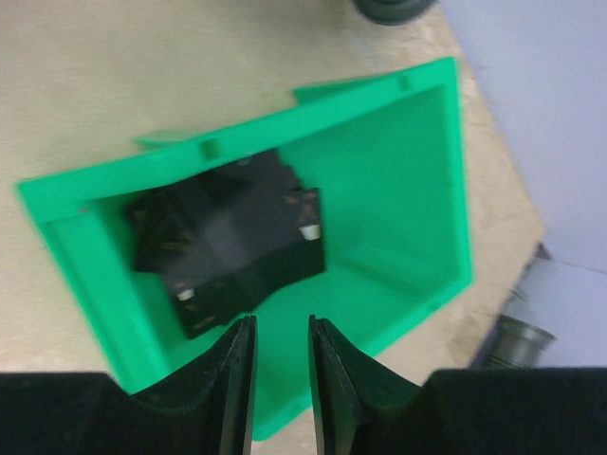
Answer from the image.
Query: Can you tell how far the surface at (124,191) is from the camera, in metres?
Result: Approximately 0.128 m.
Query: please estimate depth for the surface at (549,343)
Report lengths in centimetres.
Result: Close to 43.2 cm.
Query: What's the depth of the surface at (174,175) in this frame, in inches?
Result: About 4.9 in.
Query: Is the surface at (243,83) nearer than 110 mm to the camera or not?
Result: No.
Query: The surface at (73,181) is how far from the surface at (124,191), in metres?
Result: Just about 0.019 m.
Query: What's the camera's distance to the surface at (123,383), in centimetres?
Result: It's 17.0 cm away.
